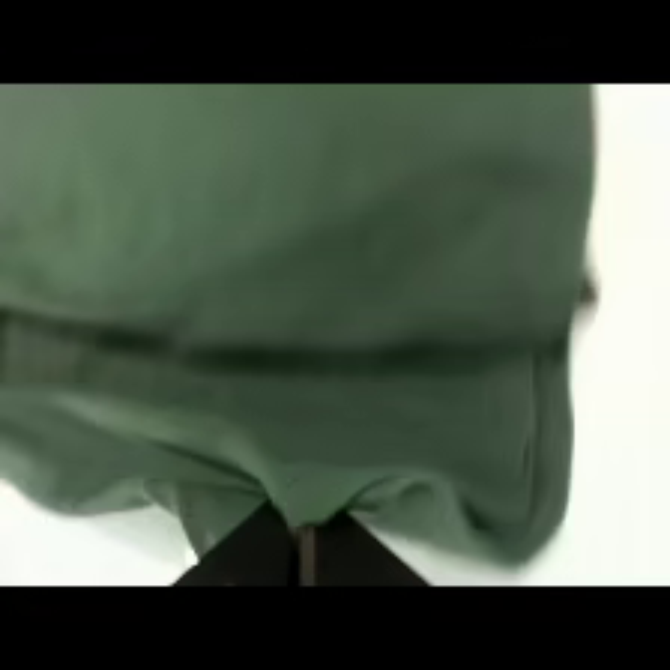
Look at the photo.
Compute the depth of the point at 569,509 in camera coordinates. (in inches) 9.0 in
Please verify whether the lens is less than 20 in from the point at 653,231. yes
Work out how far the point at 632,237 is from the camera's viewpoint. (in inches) 7.6 in
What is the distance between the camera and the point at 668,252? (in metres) 0.187 m
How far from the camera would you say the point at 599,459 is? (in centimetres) 21.5 cm
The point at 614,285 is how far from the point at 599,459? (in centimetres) 5.5 cm
